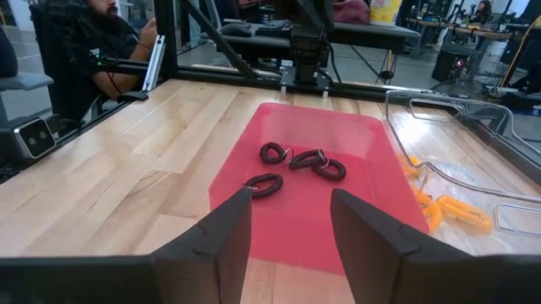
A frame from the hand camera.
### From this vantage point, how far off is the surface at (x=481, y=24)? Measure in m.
3.727 m or so.

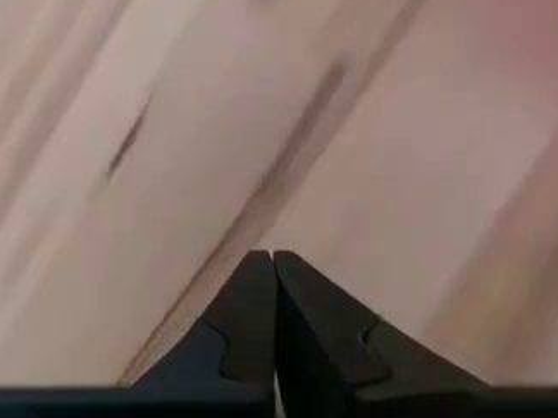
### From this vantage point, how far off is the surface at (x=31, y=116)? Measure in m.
0.152 m or so.

